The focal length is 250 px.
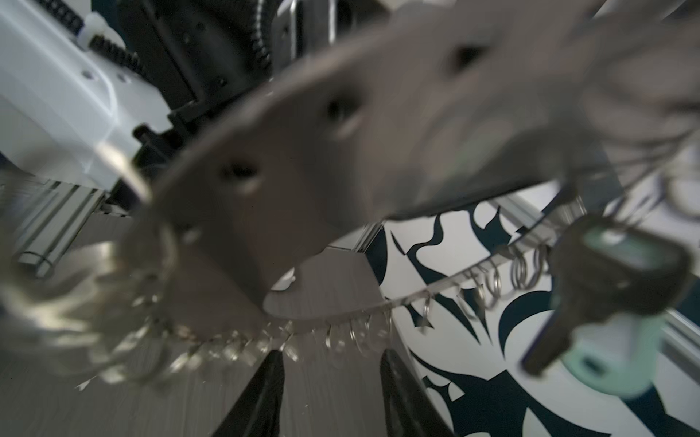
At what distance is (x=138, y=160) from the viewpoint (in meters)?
0.152

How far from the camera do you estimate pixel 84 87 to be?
0.460 ft

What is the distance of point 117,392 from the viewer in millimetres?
336

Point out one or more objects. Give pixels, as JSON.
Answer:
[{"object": "dark key", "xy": [605, 287]}]

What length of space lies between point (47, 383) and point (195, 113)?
421mm

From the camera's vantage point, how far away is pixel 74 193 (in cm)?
52.7

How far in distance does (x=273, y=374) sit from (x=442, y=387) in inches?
25.01

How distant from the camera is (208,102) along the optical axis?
0.458 ft

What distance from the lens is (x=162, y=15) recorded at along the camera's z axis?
0.122m

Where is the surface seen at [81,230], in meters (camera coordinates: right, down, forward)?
(-0.497, 0.016, 0.481)

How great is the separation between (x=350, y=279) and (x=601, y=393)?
1.675 ft

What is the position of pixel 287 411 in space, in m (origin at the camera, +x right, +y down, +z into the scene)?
(-0.077, 0.299, 0.410)

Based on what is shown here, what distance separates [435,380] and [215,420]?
1.558 ft

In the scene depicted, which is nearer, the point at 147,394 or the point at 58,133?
the point at 58,133

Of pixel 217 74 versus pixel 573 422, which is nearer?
pixel 217 74

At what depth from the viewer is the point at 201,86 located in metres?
0.135

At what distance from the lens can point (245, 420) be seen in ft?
0.203

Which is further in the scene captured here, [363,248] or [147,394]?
[363,248]
